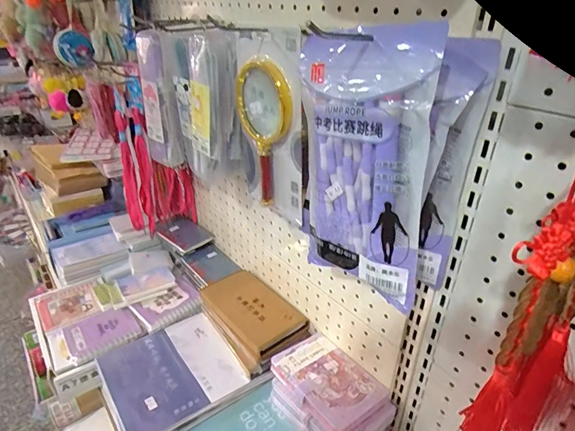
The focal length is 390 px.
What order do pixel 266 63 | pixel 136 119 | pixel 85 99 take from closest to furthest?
pixel 266 63 < pixel 136 119 < pixel 85 99

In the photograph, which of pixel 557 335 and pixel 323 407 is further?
pixel 323 407

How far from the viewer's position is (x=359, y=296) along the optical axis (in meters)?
0.529

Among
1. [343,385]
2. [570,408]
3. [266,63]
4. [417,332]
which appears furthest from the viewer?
[343,385]

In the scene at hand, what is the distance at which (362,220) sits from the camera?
358 mm

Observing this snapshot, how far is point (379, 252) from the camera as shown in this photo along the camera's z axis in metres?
0.351

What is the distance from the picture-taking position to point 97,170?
40.01 inches

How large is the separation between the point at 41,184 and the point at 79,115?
23.2 cm

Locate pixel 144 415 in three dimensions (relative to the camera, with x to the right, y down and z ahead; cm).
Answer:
(-20.3, 28.2, 54.9)

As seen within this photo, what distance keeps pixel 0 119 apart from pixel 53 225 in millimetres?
997

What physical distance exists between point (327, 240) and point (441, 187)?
12.1 cm

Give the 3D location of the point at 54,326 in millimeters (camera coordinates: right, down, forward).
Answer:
(-427, 204, 714)

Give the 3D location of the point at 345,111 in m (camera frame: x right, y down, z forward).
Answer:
(0.050, -0.090, 0.333)

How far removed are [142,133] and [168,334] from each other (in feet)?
1.262

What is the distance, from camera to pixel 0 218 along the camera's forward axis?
57.77 inches

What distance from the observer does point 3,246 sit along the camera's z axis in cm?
139.2

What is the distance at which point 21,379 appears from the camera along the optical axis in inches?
59.90

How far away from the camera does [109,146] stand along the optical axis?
3.379ft

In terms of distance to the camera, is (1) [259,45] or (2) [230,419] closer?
(1) [259,45]

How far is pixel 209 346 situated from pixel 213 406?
0.369ft

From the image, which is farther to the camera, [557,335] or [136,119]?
[136,119]

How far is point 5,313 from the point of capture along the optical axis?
5.879 ft

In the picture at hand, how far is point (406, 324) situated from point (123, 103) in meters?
0.641
